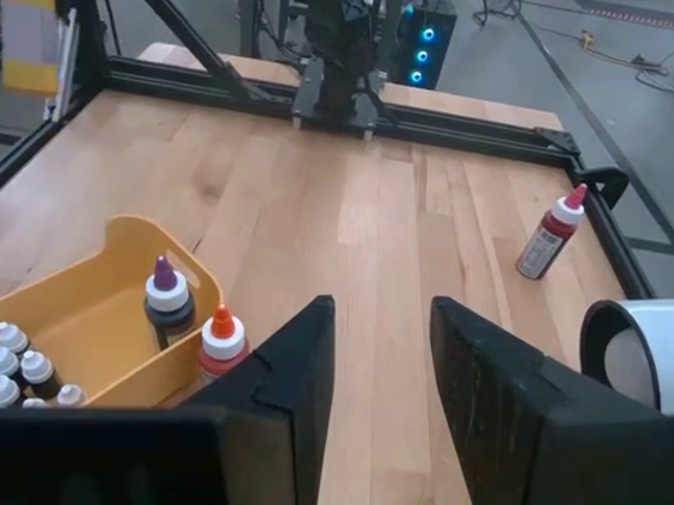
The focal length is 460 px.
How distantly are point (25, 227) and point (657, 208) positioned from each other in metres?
2.65

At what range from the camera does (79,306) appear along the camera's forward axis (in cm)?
39.1

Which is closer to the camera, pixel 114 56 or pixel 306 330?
pixel 306 330

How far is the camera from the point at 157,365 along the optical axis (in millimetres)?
301

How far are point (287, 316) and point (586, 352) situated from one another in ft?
0.84

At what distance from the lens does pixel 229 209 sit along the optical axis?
0.53m

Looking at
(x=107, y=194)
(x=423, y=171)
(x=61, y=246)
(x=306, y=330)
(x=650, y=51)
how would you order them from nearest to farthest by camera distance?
(x=306, y=330) < (x=61, y=246) < (x=107, y=194) < (x=423, y=171) < (x=650, y=51)

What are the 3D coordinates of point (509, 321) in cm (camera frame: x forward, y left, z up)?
(46.2, -17.5, -7.1)

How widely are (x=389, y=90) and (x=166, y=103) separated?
14.76 inches

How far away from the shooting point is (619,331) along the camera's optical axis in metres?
0.34

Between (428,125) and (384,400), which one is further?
(428,125)

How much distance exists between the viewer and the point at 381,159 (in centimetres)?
64.9

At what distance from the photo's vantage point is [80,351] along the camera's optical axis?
1.203 ft

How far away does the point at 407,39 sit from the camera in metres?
2.56

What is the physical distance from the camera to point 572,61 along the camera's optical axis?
366.2 centimetres

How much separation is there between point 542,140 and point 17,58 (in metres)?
0.68

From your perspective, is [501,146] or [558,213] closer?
[558,213]

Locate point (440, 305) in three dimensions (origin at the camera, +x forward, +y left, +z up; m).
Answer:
(0.100, -0.023, -0.012)

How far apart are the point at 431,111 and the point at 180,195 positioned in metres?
0.42

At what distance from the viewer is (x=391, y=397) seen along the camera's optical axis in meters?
0.38

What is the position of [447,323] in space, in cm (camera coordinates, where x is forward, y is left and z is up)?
(9.0, -2.2, -1.4)

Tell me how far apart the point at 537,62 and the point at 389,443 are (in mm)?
3869

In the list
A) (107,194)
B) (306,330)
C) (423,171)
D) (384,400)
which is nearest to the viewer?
(306,330)
